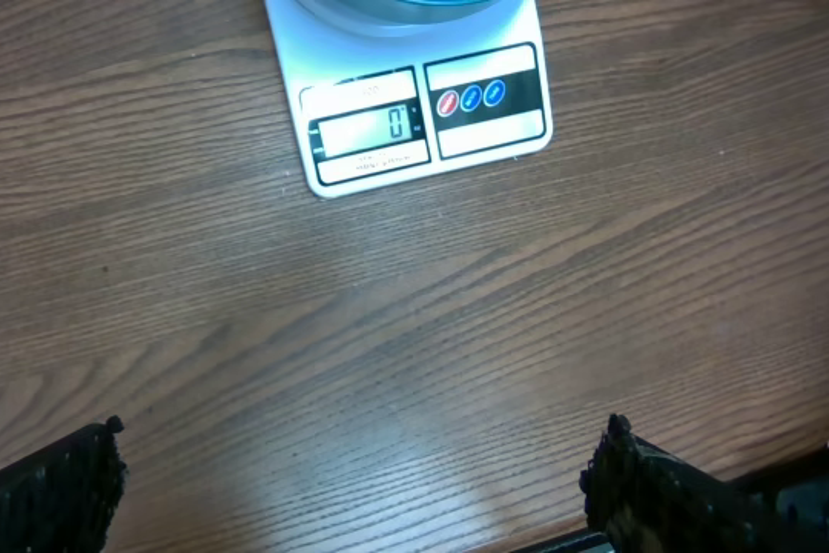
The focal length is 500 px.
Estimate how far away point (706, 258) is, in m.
0.336
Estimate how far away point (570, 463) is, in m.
0.341
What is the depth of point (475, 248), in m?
0.321
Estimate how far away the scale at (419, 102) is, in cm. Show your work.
True size ≈ 15.1 cm
Opposite edges: (289, 101), (541, 44)
Size in pixels = √((541 − 289)² + (101 − 44)²) = 258 px
Distance from the camera = focal length × true size ÷ size in pixels = 500 × 15.1 ÷ 258 = 29.3 cm
